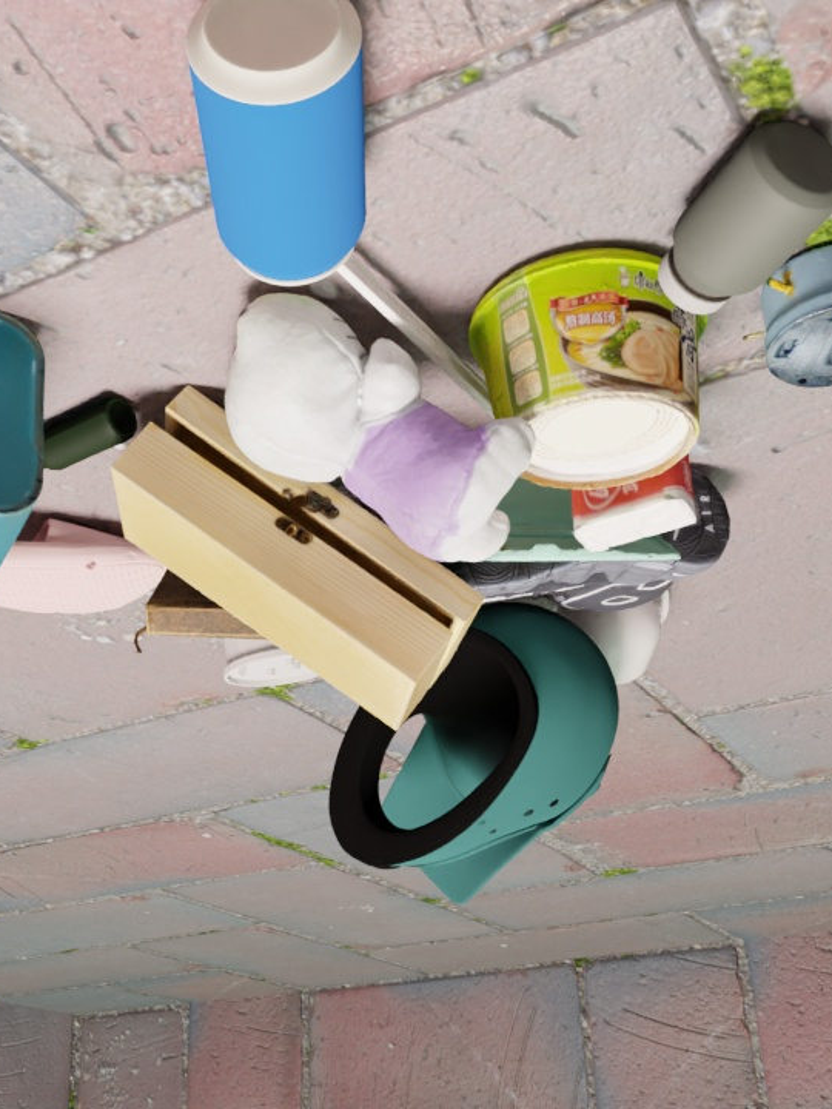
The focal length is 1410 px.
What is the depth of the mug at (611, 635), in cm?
123.1
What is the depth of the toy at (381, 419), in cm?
86.9
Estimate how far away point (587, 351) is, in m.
0.82
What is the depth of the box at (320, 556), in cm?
97.2
